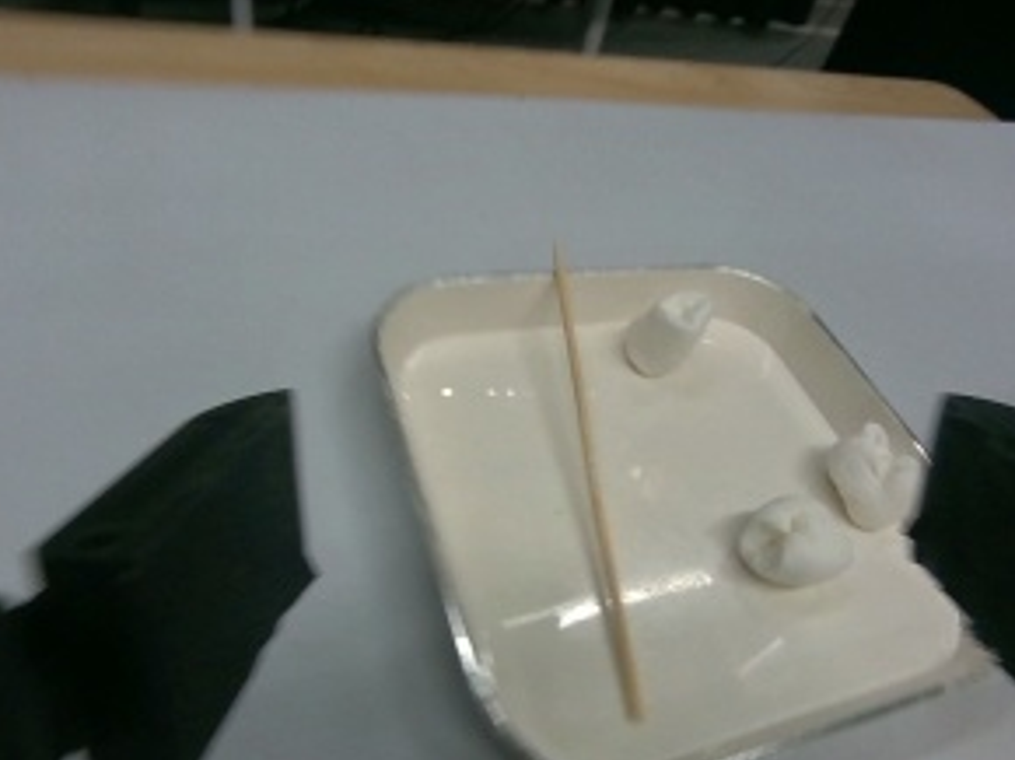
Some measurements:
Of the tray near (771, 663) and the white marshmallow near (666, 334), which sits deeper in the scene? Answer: the white marshmallow
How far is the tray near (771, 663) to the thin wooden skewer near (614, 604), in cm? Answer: 4.2 cm
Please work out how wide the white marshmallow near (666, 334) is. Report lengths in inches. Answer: 0.8 in
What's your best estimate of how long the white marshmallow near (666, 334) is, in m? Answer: 0.031 m
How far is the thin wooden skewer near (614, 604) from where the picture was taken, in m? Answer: 0.185 m
